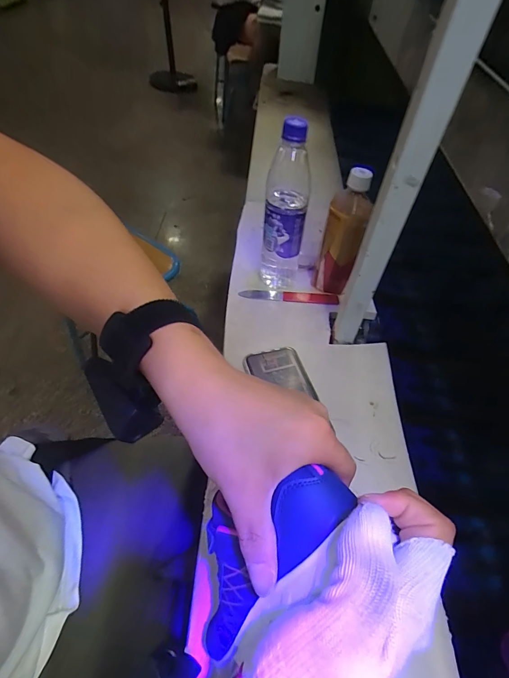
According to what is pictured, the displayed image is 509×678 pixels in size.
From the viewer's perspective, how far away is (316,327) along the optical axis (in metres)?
0.55

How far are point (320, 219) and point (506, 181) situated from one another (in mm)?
376

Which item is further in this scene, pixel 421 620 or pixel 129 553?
pixel 129 553

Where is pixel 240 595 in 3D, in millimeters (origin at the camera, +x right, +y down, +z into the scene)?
(-9, 174, 201)

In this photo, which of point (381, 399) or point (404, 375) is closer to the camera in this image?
point (381, 399)

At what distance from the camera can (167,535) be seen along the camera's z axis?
0.49m

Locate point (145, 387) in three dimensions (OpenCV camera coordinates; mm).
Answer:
(-76, 38, 246)

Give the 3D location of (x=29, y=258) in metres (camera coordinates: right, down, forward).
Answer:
(-0.159, -0.052, 0.270)

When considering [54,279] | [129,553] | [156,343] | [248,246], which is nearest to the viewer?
[156,343]

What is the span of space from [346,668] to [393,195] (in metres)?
0.39

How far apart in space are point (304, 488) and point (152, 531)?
0.41 m

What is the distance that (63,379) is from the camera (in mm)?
1382

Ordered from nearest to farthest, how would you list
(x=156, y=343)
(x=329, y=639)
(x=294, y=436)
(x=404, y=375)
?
(x=329, y=639) → (x=294, y=436) → (x=156, y=343) → (x=404, y=375)

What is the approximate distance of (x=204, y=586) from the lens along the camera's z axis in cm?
30.7

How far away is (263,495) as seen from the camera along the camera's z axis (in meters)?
0.19

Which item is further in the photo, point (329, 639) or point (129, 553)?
point (129, 553)

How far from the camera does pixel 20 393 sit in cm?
132.6

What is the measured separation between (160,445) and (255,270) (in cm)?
35.8

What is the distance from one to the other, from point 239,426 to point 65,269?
0.535 ft

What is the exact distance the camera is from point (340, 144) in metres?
1.30

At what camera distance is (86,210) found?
0.27 metres

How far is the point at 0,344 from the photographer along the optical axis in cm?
136.1

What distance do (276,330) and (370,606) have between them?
1.475 ft
